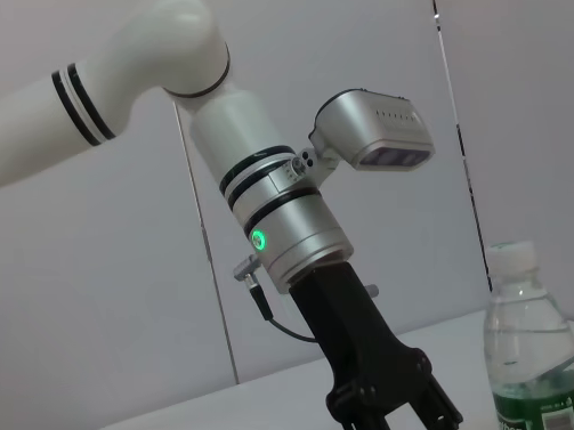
Query: What's the camera's distance to the spot at (x=525, y=35)? Reply in plain English.
Result: About 84.7 cm from the camera.
Query: How far into the scene is the spot at (x=145, y=260), counting from the camera? Reply in plain English.
Result: 90.1 cm or so.
Query: Measure the spot at (x=83, y=165) to the spot at (x=145, y=260), straight line. Reply in plain English.
Result: Roughly 14.2 cm in a straight line.
